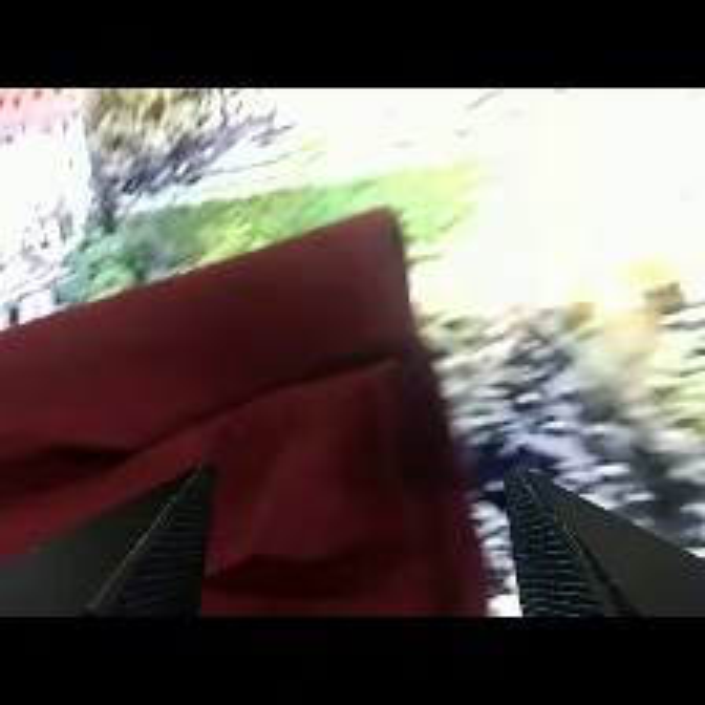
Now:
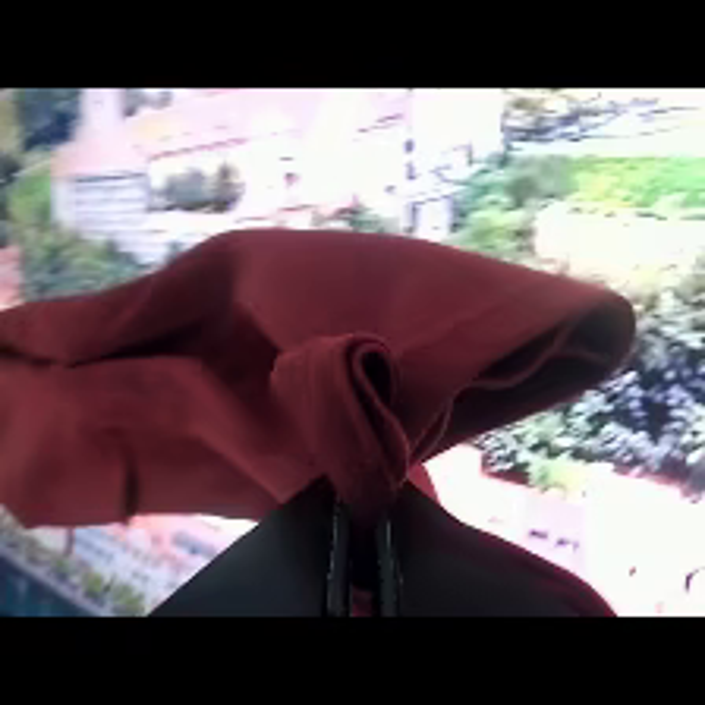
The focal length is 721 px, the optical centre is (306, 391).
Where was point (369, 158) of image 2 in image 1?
out of view
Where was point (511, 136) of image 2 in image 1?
[112, 190]
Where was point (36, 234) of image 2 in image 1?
out of view
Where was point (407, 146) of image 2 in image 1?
out of view
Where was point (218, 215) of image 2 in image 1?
out of view
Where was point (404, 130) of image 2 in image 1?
out of view
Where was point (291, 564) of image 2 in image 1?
on the gripper
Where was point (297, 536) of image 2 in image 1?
on the gripper
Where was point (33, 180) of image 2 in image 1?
out of view
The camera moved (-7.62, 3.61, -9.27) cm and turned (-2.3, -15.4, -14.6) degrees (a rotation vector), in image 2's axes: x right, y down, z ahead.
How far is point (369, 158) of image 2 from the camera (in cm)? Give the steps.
Match in image 1: out of view, so can't triangulate
Depth by eye ≈ 38.5 cm
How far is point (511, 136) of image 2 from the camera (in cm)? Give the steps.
Match in image 1: (112, 190)
Lens distortion: small
With the camera's turn undone = (112, 190) rotated by (2.3, 15.4, 14.6) degrees = (366, 146)
Disparity in x = 366 − 511 = -145 px
Pixels from centre = 366 − 306 = 60 px
Depth = (focal length × move right − pixels from centre × move ahead) / disparity = (721 × (-7.62) − 60 × (-9.27)) / (-145) = (-5494.02 − (-556.2)) / (-145) = -4937.82 / (-145) = 34.1 cm
